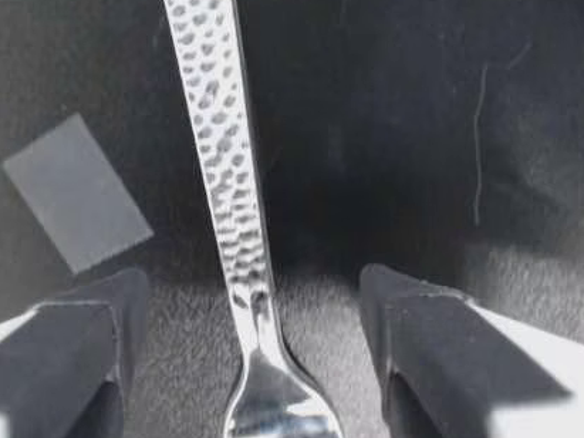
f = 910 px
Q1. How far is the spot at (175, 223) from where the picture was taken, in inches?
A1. About 7 in

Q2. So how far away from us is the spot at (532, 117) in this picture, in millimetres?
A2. About 171 mm

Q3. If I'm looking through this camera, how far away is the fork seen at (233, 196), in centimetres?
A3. About 17 cm

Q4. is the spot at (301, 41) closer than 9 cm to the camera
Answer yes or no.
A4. No

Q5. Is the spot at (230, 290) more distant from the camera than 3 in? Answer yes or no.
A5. Yes

